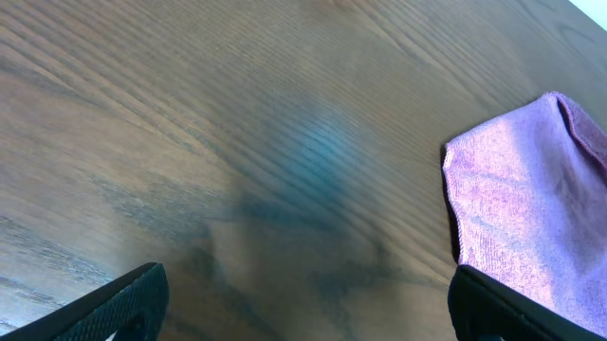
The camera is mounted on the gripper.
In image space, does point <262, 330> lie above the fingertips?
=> no
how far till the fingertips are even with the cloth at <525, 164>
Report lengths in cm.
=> 18.7 cm
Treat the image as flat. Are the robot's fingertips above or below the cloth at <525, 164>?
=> below
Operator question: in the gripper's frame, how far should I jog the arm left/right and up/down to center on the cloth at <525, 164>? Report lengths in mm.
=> 204 mm right / 47 mm down
